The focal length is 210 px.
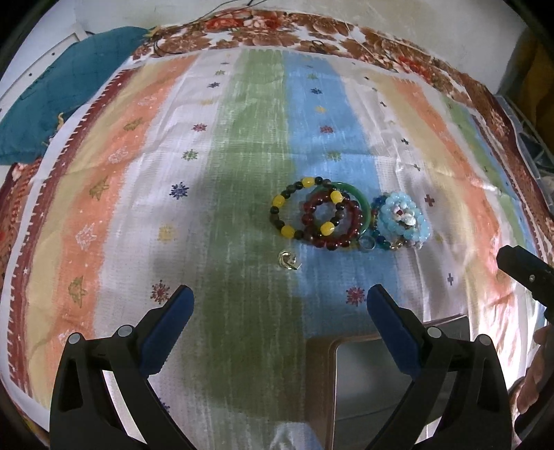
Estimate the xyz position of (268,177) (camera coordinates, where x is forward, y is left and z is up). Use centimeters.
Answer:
(24.4, 1.4, 6.0)

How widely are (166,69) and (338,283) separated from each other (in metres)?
0.58

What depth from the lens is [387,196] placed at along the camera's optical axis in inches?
9.44

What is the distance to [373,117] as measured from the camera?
316 millimetres

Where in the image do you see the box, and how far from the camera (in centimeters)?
[367,373], 10.9 centimeters

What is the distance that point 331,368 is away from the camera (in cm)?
10.8

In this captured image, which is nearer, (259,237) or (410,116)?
(259,237)

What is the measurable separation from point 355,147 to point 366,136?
0.04 m

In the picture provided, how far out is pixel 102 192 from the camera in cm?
20.7

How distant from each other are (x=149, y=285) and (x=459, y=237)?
39.8 centimetres

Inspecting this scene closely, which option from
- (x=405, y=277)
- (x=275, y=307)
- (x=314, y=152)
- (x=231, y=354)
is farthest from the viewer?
(x=314, y=152)

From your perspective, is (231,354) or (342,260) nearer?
(231,354)

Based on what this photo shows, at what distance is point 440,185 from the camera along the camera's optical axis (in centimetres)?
26.6

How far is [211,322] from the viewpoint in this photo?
6.52 inches

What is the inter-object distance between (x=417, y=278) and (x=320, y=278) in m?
0.12

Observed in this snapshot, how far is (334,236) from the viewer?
0.710 ft

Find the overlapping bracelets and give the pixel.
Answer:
(314, 218)

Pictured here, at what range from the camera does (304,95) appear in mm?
323

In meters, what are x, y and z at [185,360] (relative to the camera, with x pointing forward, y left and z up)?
(0.146, 0.083, -0.115)
